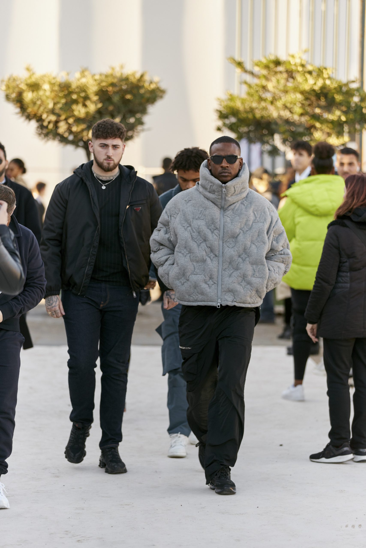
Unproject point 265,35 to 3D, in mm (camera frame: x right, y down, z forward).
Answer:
(2274, -6617, 44281)

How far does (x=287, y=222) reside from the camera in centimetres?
1373

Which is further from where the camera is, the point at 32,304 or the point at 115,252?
the point at 115,252

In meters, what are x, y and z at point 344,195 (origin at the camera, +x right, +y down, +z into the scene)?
(1.04, -0.51, 10.24)

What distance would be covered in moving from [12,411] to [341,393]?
2.65 metres

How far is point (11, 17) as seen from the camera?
136 feet

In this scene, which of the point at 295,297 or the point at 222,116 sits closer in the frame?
the point at 295,297

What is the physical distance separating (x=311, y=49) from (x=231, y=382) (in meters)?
38.3

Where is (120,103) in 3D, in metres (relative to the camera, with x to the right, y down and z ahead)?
(-0.98, -2.67, 25.03)

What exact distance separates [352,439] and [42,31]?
107ft

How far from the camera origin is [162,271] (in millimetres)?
9102

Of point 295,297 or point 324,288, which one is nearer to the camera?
point 324,288

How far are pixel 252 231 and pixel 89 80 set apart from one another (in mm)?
16144

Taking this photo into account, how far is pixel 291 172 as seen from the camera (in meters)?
18.6

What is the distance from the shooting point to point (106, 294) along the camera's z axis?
9680 millimetres

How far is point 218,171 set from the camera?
889 cm

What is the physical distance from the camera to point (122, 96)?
82.7ft

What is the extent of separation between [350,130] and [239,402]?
828 inches

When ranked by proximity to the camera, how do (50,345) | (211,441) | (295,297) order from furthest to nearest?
(50,345) → (295,297) → (211,441)

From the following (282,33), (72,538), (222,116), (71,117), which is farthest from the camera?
(282,33)

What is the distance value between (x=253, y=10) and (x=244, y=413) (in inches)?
1397

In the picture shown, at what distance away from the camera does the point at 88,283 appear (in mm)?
9633

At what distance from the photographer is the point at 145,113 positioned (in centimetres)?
2598
